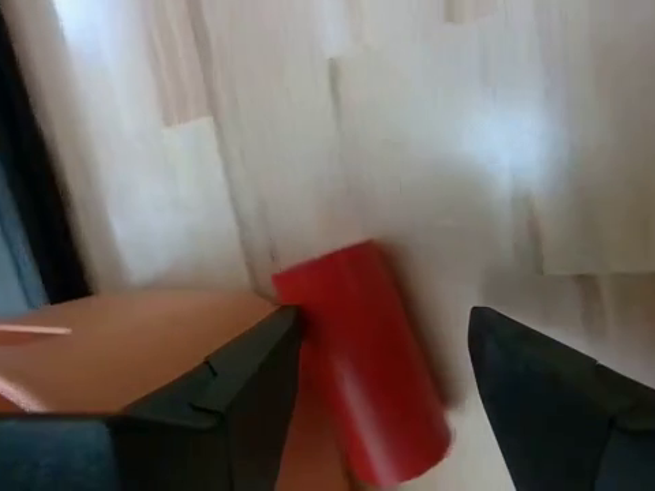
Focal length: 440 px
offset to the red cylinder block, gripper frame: Left: 0.6 centimeters, then down: 0.9 centimeters, then back: 0.3 centimeters.
